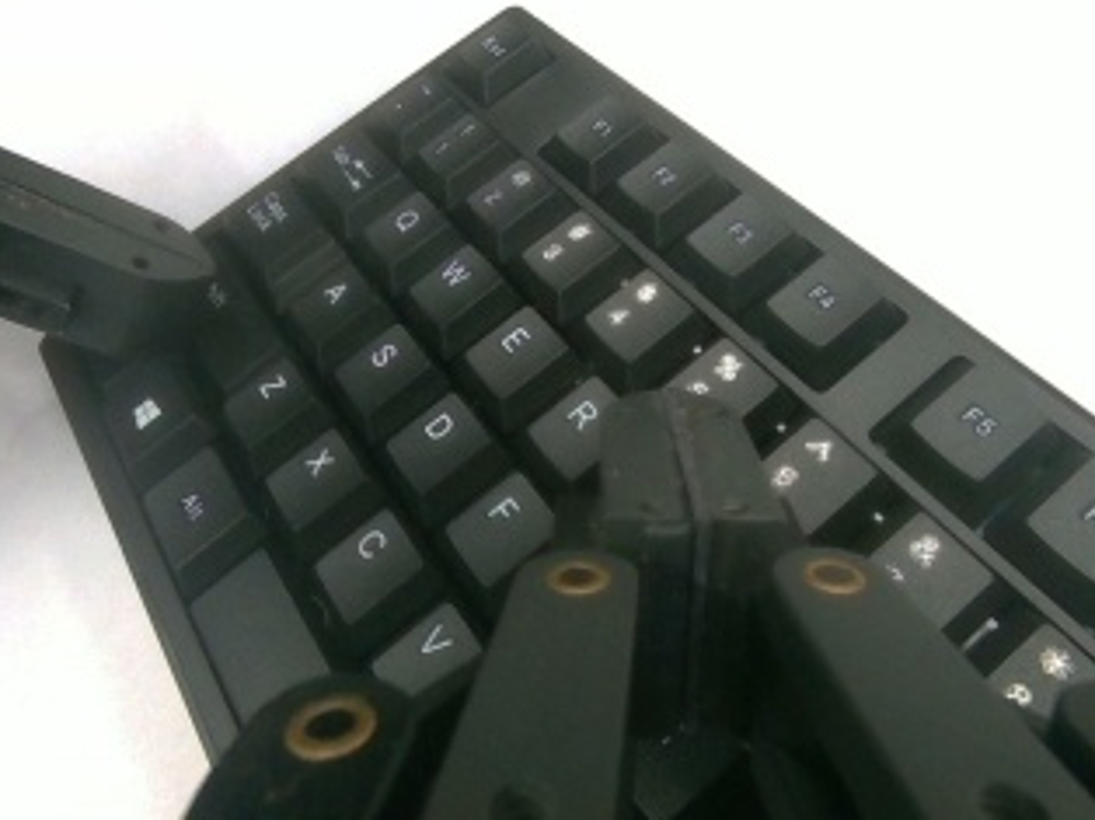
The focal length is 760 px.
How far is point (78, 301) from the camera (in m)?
0.132
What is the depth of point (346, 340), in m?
0.135
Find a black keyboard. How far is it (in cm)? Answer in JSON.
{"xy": [510, 259], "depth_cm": 13.7}
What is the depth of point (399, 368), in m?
0.129
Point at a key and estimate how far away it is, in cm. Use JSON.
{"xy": [207, 532], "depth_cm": 12.3}
